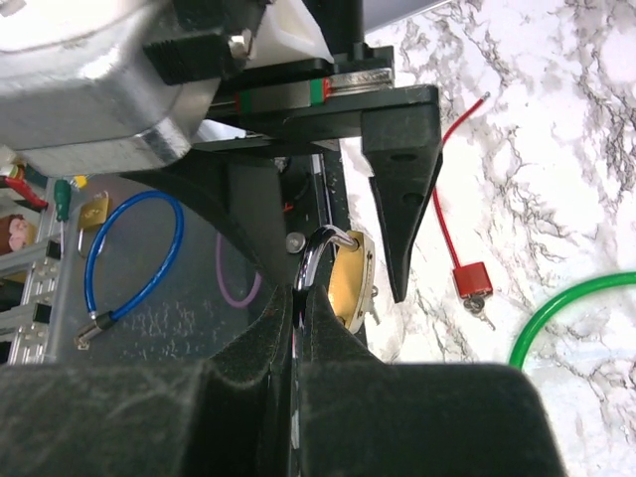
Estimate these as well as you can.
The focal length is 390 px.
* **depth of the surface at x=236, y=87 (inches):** 4.9
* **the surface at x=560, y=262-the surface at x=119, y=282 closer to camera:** surface at x=560, y=262
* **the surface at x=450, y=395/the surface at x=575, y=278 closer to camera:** surface at x=450, y=395
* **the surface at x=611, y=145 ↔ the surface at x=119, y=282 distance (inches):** 26.9
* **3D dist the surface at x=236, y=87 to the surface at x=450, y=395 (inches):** 4.6
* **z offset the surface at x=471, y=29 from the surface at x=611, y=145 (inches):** 4.9
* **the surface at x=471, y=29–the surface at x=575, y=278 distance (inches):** 14.6
